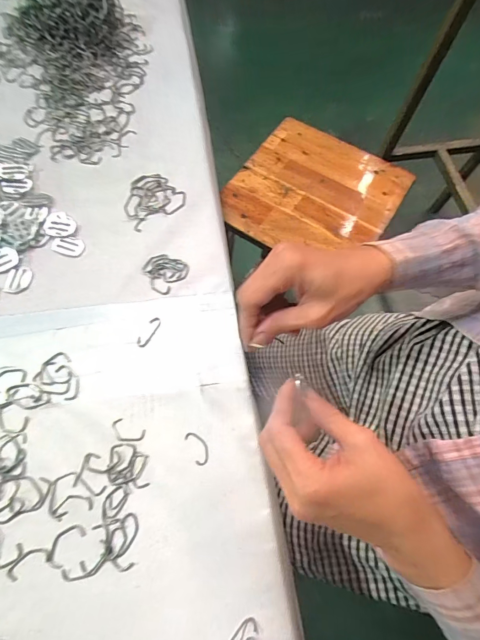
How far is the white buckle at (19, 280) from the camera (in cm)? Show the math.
Endpoints: (4, 280), (32, 280)
True span ≈ 3.0 cm
Span in the image = 32 − 4 = 28 px
Focal length ≈ 360 px
Depth = focal length × true span ÷ span in the image = 360 × 3.0 ÷ 28 = 38.6 cm
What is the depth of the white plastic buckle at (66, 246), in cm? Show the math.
Endpoints: (51, 246), (84, 248)
True span ≈ 3.9 cm
Span in the image = √((84 − 51)² + (248 − 246)²) = 33 px
Depth = focal length × true span ÷ span in the image = 360 × 3.9 ÷ 33 = 42.5 cm
